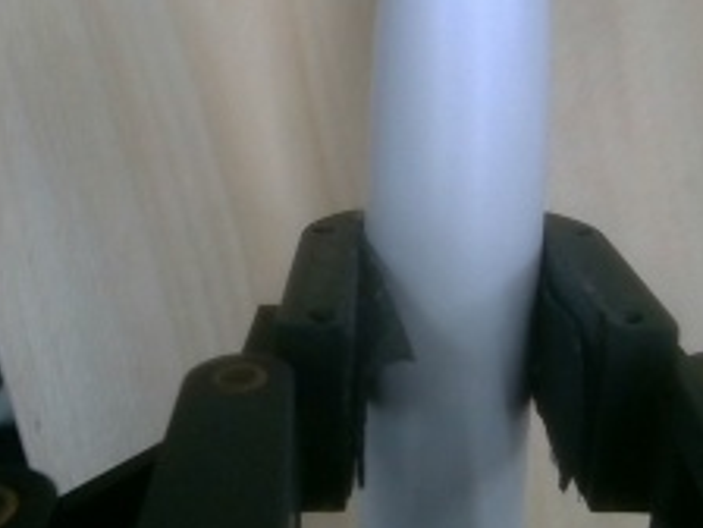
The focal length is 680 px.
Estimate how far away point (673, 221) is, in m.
0.140
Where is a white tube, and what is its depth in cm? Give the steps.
Position in the image: (453, 212)
Opposite edges: (367, 216), (540, 224)
Size in pixels = sqrt((540 - 367)^2 + (224 - 216)^2) = 173 px
Physical size: about 2.2 cm
Distance = focal length * physical size / size in pixels = 680 * 2.2 / 173 = 8.6 cm
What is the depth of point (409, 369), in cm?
8.8
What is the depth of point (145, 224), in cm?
13.5
